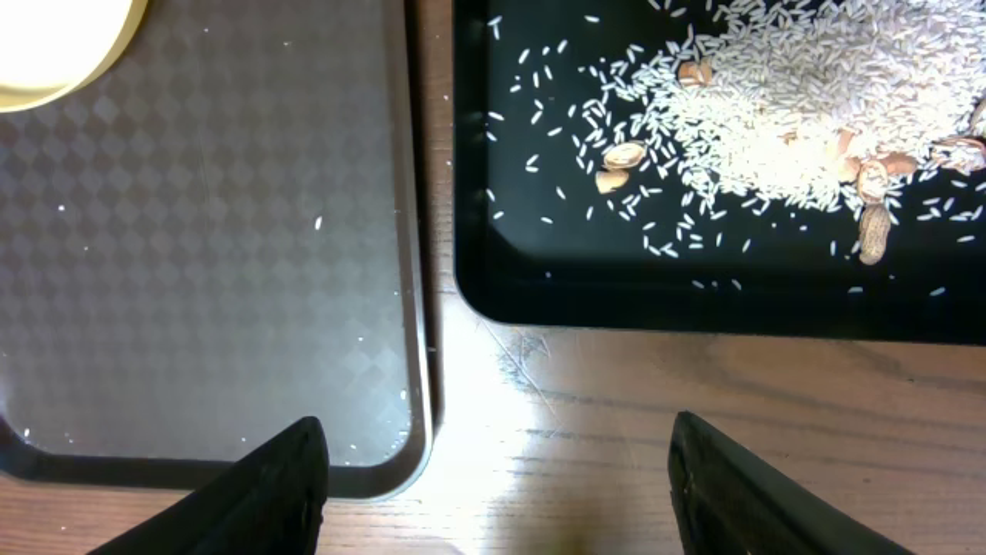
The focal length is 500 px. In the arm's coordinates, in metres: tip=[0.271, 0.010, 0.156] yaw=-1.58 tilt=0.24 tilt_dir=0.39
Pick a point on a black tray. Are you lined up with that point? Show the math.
Black tray: at (570, 272)
Spot straight below the gripper: (521, 277)
Offset right in the image ≈ 0.025 m
Offset up in the image ≈ 0.003 m
Image right, in the arm's axes = (cos(yaw), sin(yaw)) = (cos(-1.58), sin(-1.58)) = (-0.009, -1.000)
Image up, in the arm's axes = (-sin(yaw), cos(yaw)) = (1.000, -0.009)
Move = offset right × image right + offset up × image up = 0.025 × (-0.009, -1.000) + 0.003 × (1.000, -0.009) = (0.003, -0.025) m
New position = tip + move = (0.271, 0.010) + (0.003, -0.025) = (0.274, -0.015) m
Length of the move = √(0.003² + (-0.025)²) = 0.025 m
Lined up (within 0.02 m)? 0.025 ≥ 0.02, so no
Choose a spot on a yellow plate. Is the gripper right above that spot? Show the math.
Yellow plate: at (67, 37)
Spot straight below the gripper: (521, 277)
Offset right in the image ≈ -0.231 m
Offset up in the image ≈ 0.120 m
Image right, in the arm's axes = (cos(yaw), sin(yaw)) = (cos(-1.58), sin(-1.58)) = (-0.009, -1.000)
Image up, in the arm's axes = (-sin(yaw), cos(yaw)) = (1.000, -0.009)
Move = offset right × image right + offset up × image up = -0.231 × (-0.009, -1.000) + 0.120 × (1.000, -0.009) = (0.122, 0.230) m
New position = tip + move = (0.271, 0.010) + (0.122, 0.230) = (0.393, 0.240) m
Length of the move = √(0.122² + 0.230²) = 0.260 m
Lined up (within 0.02 m)? 0.260 ≥ 0.02, so no
